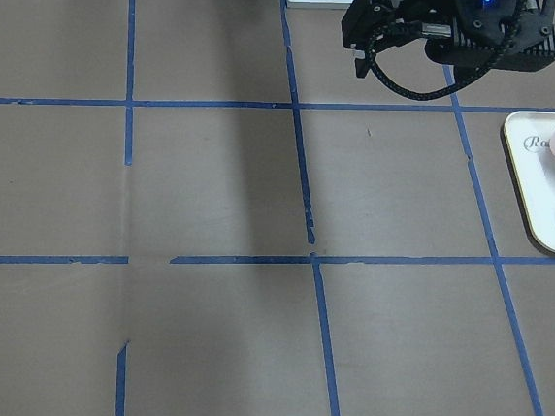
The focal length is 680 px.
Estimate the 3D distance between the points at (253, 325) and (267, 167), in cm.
22.5
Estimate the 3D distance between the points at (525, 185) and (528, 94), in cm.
16.3
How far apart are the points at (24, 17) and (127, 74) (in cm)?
19.1
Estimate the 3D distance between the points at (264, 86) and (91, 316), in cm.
41.5
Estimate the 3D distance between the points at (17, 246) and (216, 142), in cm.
30.3
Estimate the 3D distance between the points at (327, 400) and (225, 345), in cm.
13.1
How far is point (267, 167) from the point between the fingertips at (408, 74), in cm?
33.7
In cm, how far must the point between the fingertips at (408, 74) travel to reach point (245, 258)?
34.0
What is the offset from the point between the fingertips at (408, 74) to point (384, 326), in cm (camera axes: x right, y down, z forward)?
4.0, 28.3, 20.7
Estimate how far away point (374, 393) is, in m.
0.789
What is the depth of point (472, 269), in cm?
86.9
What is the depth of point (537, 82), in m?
1.025
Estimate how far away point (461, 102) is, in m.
0.996
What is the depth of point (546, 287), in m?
0.862
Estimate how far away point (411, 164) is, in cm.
94.5
